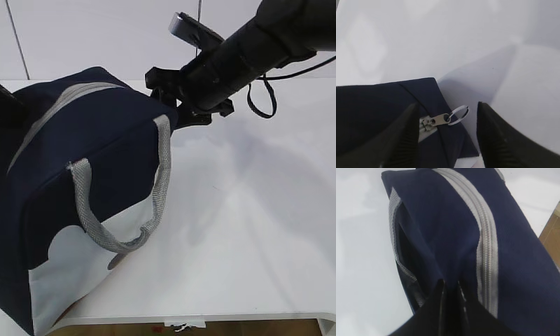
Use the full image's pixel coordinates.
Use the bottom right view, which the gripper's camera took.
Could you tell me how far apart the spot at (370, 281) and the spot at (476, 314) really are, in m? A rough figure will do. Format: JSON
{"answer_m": 0.34}

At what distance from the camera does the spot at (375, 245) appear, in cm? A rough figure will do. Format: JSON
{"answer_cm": 38}

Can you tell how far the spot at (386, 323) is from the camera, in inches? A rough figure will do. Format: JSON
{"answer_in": 13}

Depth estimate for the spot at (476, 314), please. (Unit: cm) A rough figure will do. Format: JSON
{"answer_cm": 8}

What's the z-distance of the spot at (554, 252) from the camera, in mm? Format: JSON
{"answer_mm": 1113}

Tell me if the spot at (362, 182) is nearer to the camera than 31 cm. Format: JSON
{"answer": false}

